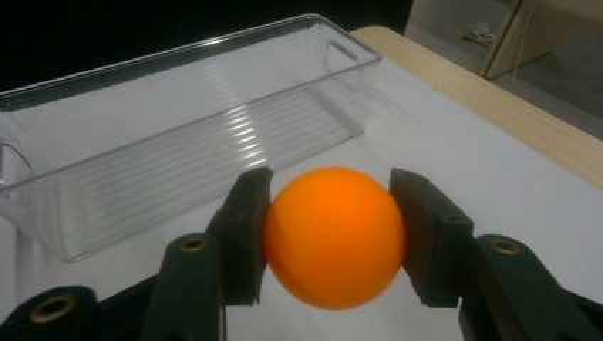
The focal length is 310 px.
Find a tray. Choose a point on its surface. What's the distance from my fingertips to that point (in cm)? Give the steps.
Where the fingertips would meet: pixel (325, 194), depth ≈ 11.2 cm
Tray: pixel (187, 131), depth ≈ 18.1 cm
Ahead = object depth - fingertip depth = 18.1 - 11.2 = 6.9 cm
Right of the fingertips ≈ -7.6 cm
Down from the fingertips ≈ -3.2 cm
Total distance = sqrt(ahead^2 + right^2 + down^2) = sqrt(6.9^2 + (-7.6)^2 + (-3.2)^2) = 10.8 cm
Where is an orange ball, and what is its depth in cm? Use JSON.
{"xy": [333, 228], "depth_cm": 6.6}
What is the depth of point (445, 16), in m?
2.051
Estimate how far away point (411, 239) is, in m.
0.073
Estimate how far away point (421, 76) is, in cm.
37.9
